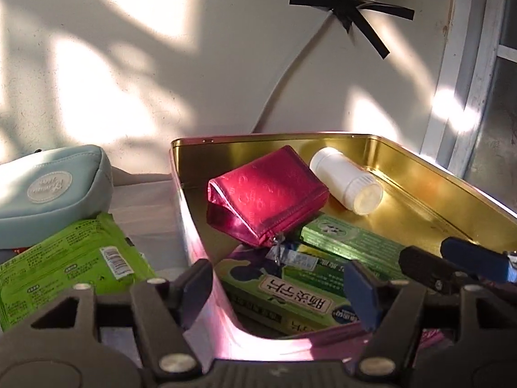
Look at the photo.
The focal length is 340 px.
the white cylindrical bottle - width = 1.8 inches
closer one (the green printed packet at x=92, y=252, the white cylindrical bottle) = the green printed packet
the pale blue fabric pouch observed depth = 9.6 inches
